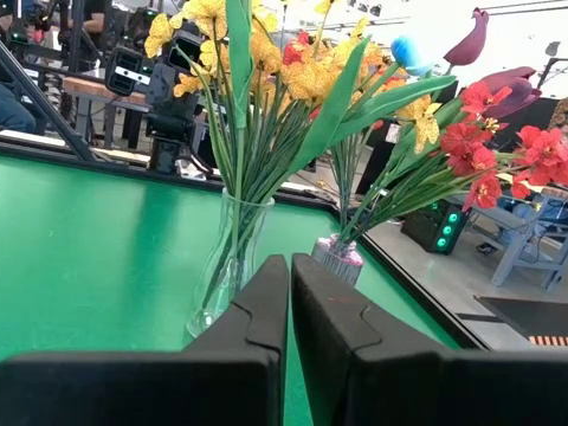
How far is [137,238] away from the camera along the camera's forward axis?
49.3 cm

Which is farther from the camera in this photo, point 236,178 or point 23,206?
point 23,206

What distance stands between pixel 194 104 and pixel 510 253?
3038 mm

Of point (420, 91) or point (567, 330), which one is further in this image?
point (567, 330)

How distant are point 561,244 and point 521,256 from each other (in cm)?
36.5

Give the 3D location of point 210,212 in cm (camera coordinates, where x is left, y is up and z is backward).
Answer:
(12.8, 0.1, -64.6)

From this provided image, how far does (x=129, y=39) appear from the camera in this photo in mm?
511

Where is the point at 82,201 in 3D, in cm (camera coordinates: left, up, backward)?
(30.3, 1.7, -54.4)

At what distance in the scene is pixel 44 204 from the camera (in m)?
0.503

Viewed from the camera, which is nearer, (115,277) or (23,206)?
(115,277)

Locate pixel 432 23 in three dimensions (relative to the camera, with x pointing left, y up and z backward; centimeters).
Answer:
(-8.4, 10.8, -22.5)

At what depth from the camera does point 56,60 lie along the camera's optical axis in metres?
1.793

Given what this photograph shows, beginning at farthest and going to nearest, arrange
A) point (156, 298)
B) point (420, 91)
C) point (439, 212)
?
point (439, 212) → point (156, 298) → point (420, 91)

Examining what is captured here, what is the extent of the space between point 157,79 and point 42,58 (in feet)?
5.591

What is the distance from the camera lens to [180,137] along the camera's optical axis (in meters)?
0.710

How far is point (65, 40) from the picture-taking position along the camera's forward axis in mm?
1783

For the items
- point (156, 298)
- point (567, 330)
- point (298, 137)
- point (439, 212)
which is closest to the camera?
point (298, 137)

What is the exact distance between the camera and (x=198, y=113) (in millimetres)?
707

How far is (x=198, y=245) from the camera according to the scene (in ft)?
1.728

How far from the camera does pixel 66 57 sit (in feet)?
5.949

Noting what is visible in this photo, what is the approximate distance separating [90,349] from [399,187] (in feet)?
1.072

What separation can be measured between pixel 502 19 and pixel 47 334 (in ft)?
16.272

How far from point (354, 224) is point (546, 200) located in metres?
3.061
